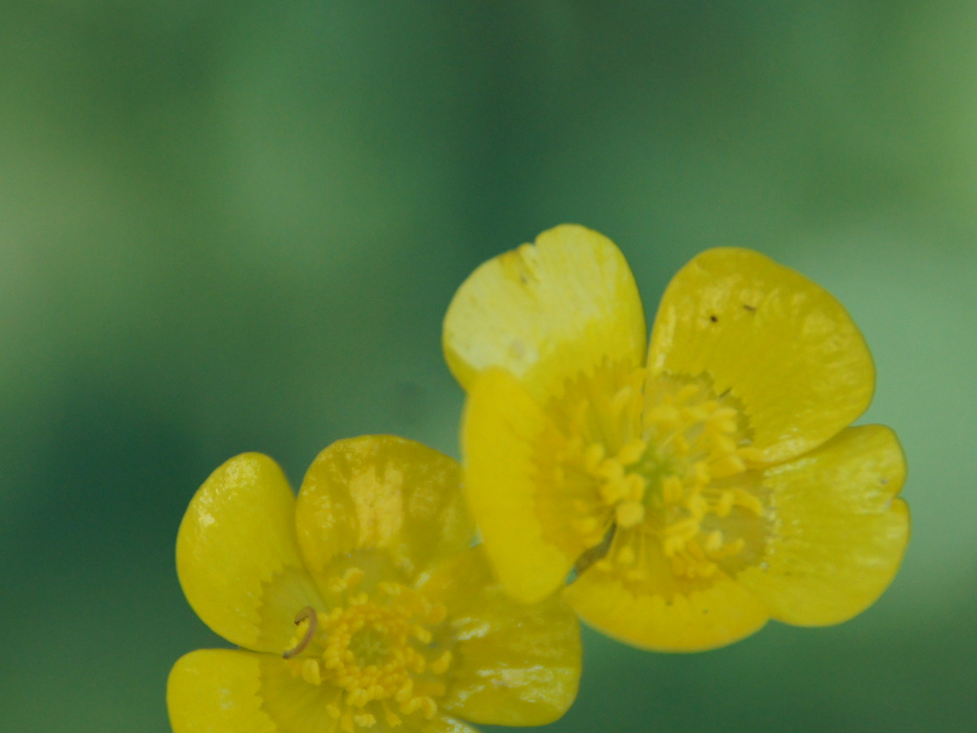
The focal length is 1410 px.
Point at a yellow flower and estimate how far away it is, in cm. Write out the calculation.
Location: (672, 444)
Opposite edges: (444, 318), (896, 565)
Size in the image = sqrt((896 - 444)^2 + (565 - 318)^2) = 515 px
True size ≈ 2.5 cm
Depth = focal length * true size / size in the image = 1410 * 2.5 / 515 = 6.8 cm
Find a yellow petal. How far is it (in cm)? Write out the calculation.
Location: (511, 486)
Opposite edges: (487, 370), (535, 601)
Size in the image = sqrt((535 - 487)^2 + (601 - 370)^2) = 236 px
True size ≈ 1.0 cm
Depth = focal length * true size / size in the image = 1410 * 1.0 / 236 = 6.0 cm
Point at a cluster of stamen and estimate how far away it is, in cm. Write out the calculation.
Location: (664, 474)
Opposite edges: (587, 389), (743, 557)
Size in the image = sqrt((743 - 587)^2 + (557 - 389)^2) = 229 px
True size ≈ 1.1 cm
Depth = focal length * true size / size in the image = 1410 * 1.1 / 229 = 6.8 cm
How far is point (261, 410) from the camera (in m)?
0.092
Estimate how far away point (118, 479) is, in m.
0.090
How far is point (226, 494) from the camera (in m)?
0.064
